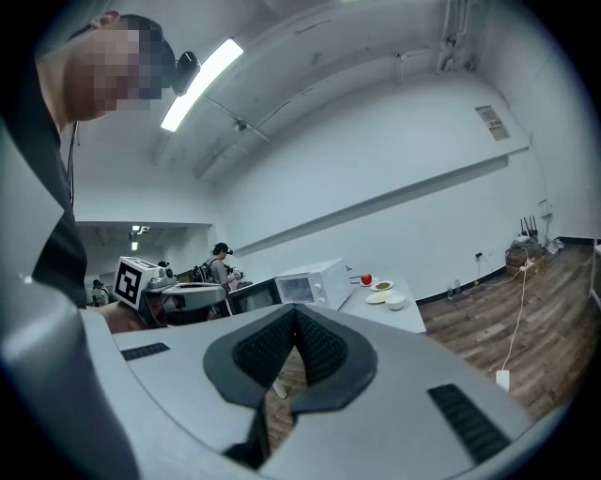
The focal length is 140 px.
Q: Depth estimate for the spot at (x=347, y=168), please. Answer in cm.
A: 162.0 centimeters
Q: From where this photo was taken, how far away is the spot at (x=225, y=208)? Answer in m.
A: 2.717 meters
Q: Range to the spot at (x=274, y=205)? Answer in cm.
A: 214.9 centimeters
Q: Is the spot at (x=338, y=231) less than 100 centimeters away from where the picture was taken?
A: no
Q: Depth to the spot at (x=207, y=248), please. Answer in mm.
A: 3260 millimeters
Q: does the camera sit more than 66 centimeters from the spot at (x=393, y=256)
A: yes
